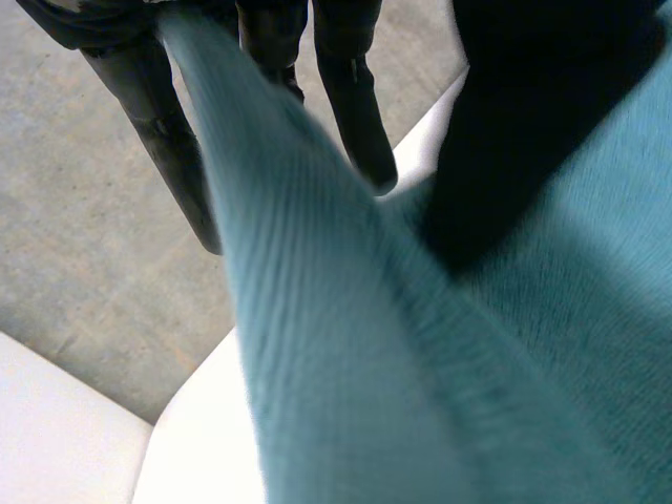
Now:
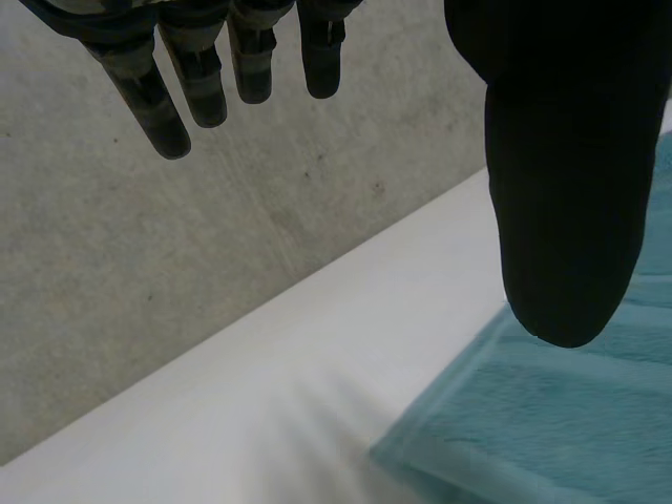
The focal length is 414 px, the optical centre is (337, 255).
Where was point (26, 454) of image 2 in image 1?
[217, 349]
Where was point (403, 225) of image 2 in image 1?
out of view
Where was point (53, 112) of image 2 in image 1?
out of view
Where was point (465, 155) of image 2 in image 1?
out of view
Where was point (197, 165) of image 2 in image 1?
out of view
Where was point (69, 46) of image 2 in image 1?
out of view
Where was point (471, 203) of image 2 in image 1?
out of view
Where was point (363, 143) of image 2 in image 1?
out of view
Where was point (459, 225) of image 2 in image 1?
out of view
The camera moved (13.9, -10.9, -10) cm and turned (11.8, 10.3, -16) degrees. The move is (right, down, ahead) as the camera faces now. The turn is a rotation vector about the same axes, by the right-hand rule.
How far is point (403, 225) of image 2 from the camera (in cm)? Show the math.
In image 1: out of view, so can't triangulate
Depth by eye: about 72.5 cm
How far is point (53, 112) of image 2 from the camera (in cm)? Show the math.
In image 1: out of view, so can't triangulate
Depth by eye: about 54.5 cm
